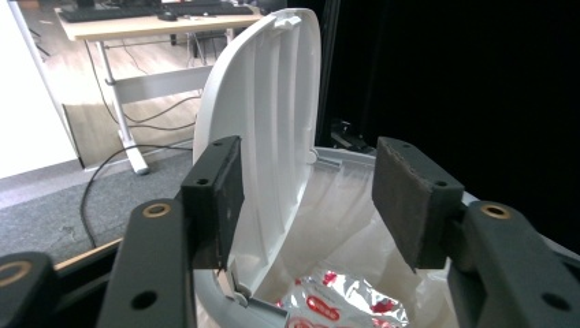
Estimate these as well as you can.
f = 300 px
### Please compare pixel <97, 155> and the wrapper located at <334, 304> and say which is nearer to the camera.
wrapper located at <334, 304>

### From this vantage point, how far off is pixel <179, 55> in meters? Digits only.
3.04

### Going by depth from the camera, is pixel <149, 197> the nearer one relative to pixel <75, 78>? (yes/no)
Yes.

